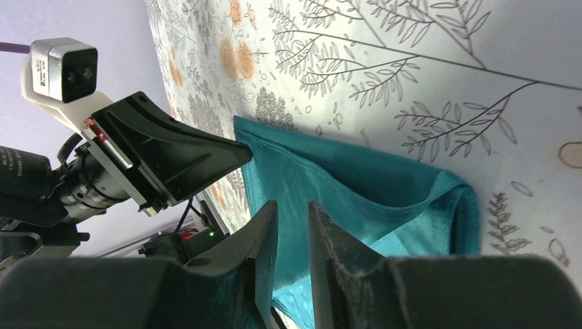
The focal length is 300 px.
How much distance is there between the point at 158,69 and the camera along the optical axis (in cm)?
64.7

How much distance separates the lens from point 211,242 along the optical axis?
59.2 cm

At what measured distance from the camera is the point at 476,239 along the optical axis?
0.387 ft

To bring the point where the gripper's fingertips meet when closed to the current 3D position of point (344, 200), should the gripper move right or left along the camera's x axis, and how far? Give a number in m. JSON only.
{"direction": "right", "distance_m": 0.030}

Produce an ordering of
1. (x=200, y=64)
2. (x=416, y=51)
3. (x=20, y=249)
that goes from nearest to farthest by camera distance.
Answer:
(x=416, y=51), (x=20, y=249), (x=200, y=64)

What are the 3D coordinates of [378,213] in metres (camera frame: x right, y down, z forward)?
(0.039, 0.021, 0.136)

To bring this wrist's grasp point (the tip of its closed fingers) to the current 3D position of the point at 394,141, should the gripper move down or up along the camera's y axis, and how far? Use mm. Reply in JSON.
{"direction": "up", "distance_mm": 31}

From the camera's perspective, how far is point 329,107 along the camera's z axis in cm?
17.4

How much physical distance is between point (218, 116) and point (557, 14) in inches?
13.15

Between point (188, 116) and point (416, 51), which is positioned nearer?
point (416, 51)

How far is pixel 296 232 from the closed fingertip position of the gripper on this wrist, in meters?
0.111

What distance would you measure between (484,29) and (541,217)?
0.210 feet

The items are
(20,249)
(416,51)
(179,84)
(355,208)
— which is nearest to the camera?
(416,51)

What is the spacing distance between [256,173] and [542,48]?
0.231 meters

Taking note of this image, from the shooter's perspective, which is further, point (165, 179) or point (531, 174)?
point (165, 179)

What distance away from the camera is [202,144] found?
0.259 metres

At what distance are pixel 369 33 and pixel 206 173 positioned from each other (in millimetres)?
193

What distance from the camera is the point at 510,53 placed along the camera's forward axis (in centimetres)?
8.9

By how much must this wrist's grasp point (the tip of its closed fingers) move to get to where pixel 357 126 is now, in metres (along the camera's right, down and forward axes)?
(0.035, -0.040, 0.009)

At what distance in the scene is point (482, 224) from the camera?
115 millimetres

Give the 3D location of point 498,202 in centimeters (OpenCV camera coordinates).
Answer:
(7.5, 1.3, 10.7)

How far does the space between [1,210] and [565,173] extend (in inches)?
13.59

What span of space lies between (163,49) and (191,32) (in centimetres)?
20.9

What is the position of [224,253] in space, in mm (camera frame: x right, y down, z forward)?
(-19, 23, 80)

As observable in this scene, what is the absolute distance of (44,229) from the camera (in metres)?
0.284

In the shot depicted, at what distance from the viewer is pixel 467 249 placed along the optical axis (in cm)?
12.1

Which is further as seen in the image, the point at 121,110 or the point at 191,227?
the point at 191,227
